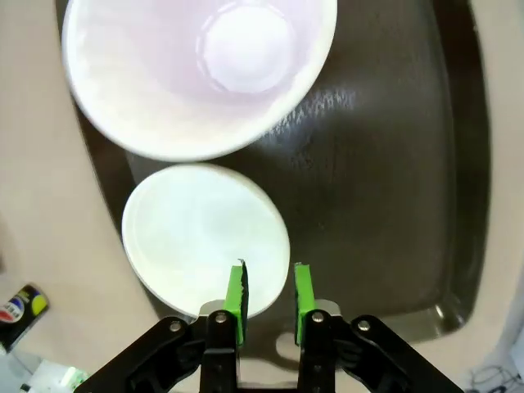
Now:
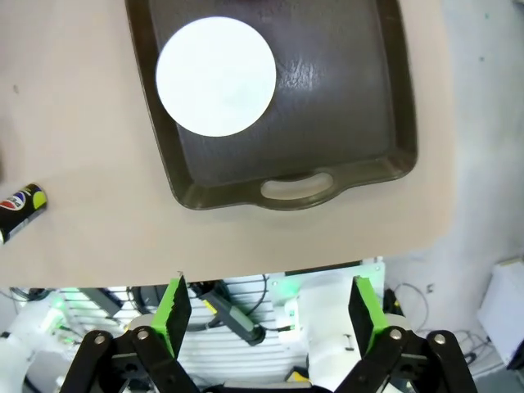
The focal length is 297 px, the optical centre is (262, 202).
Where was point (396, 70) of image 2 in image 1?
[468, 205]
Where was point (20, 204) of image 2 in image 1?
[19, 314]
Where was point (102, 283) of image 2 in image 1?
hidden
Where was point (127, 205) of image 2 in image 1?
[129, 329]
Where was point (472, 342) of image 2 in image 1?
[503, 377]
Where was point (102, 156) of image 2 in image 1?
[94, 280]
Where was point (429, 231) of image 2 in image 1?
[470, 360]
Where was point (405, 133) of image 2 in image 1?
[464, 283]
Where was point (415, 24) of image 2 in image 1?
[499, 128]
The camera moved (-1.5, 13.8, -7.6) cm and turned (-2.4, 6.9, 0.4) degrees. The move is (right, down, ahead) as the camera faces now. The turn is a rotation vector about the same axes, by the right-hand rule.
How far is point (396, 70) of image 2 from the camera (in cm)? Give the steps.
Same point in image 1: (468, 205)
Lens distortion: too large to triangulate
Estimated depth ≈ 28.2 cm
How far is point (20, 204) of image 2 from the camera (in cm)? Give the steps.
Same point in image 1: (19, 314)
Lens distortion: too large to triangulate
Estimated depth ≈ 32.1 cm
